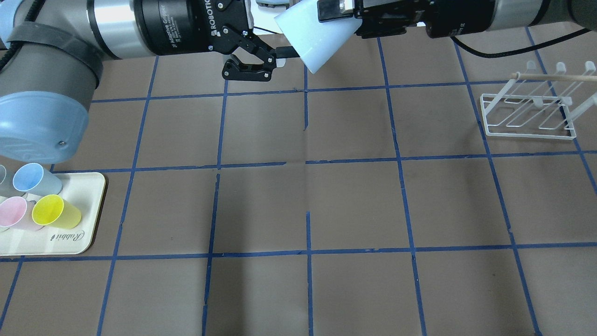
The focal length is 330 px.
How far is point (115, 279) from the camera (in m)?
0.782
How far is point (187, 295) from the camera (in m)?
0.761
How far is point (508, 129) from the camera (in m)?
0.892
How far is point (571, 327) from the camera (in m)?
0.693
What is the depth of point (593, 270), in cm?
74.0
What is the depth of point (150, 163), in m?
0.909
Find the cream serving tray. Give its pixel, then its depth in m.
(86, 191), 0.879 m
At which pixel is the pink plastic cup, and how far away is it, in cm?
(13, 209), 82.1 cm
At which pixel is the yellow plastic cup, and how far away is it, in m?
(53, 211), 0.827 m
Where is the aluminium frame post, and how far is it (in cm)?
(291, 3), 38.1 cm
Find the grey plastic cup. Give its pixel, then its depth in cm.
(8, 189), 83.6 cm
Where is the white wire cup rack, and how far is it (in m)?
(546, 110), 0.890 m
